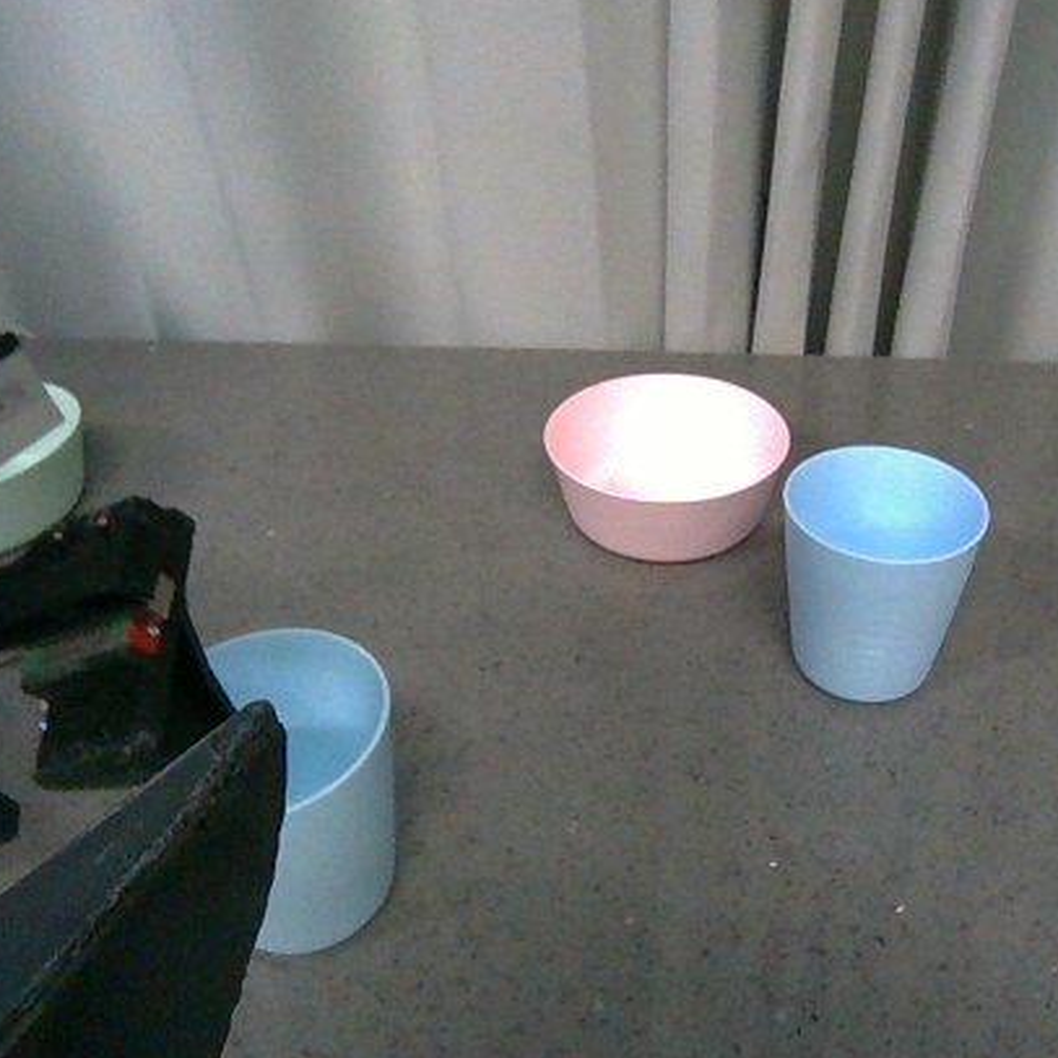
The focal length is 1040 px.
<question>Who's farther from the camera here, the blue cup at pixel (x=887, y=521) or the bowl at pixel (x=666, y=461)?</question>
<answer>The more distant is the bowl.</answer>
<question>Work out how long the blue cup at pixel (x=887, y=521) is.</question>
<answer>close to 10 cm</answer>
<question>How wide is the blue cup at pixel (x=887, y=521) from the gripper's point of view?</question>
<answer>Something like 7 cm.</answer>
